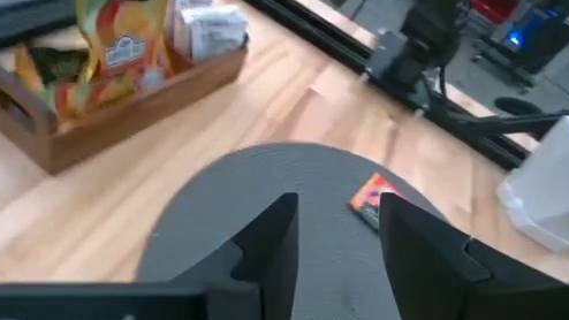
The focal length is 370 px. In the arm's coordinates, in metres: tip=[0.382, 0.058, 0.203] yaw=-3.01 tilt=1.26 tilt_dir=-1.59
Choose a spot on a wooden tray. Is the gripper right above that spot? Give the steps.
Wooden tray: at (59, 144)
Spot straight below the gripper: below the image
Error right in the image ≈ -0.140 m
Error up in the image ≈ 0.139 m
Image right, in the arm's axes = (cos(yaw), sin(yaw)) = (cos(-3.01), sin(-3.01)) = (-0.991, -0.131)
Image up, in the arm's axes = (-sin(yaw), cos(yaw)) = (0.131, -0.991)
Move = error right × image right + error up × image up = -0.140 × (-0.991, -0.131) + 0.139 × (0.131, -0.991) = (0.157, -0.119) m
Goal = tip + move = (0.382, 0.058) + (0.157, -0.119) = (0.539, -0.061) m
Distance to move = √(0.157² + (-0.119)²) = 0.197 m
Lined up (within 0.02 m)? 0.197 ≥ 0.02, so no
